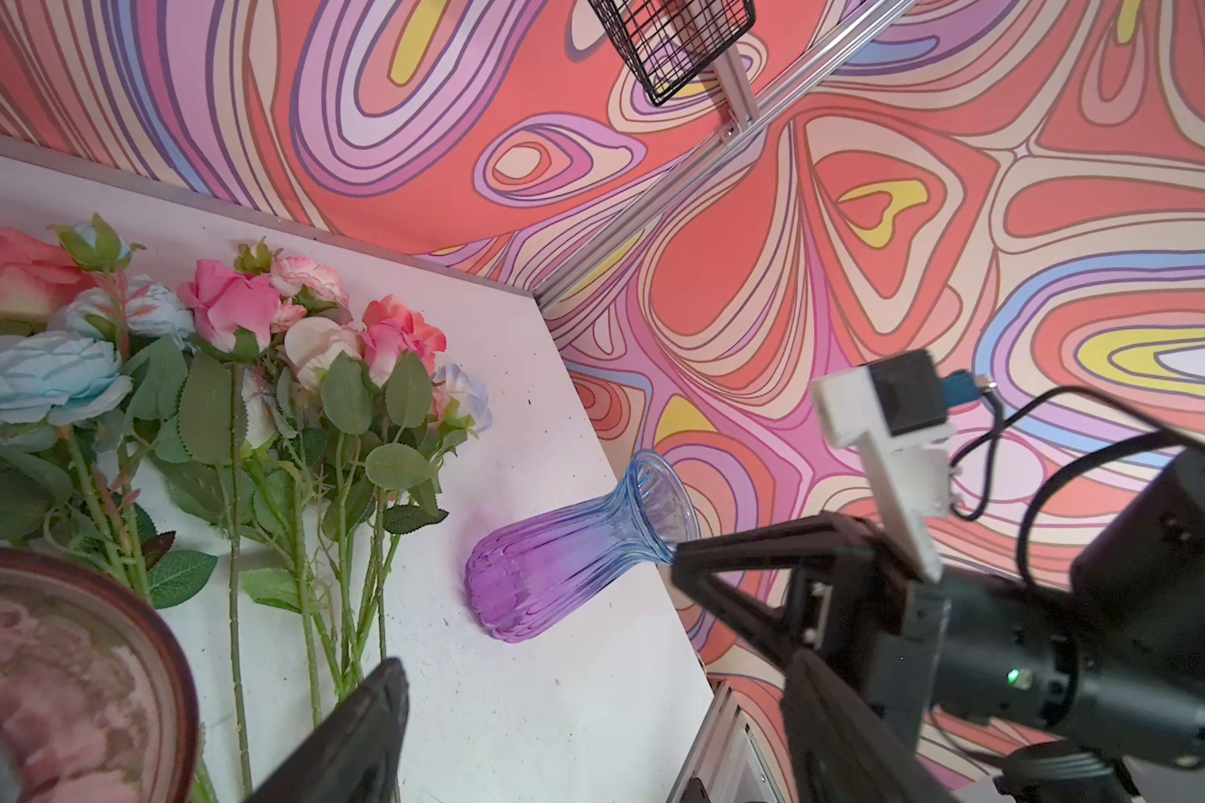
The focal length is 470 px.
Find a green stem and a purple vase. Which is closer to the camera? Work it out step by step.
Green stem: pixel (237, 369), depth ≈ 33.4 cm
Purple vase: pixel (543, 563), depth ≈ 42.6 cm
Comparison: 33.4 < 42.6
Closer: green stem
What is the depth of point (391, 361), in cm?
39.3
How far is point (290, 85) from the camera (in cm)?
42.4
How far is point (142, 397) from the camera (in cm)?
27.1
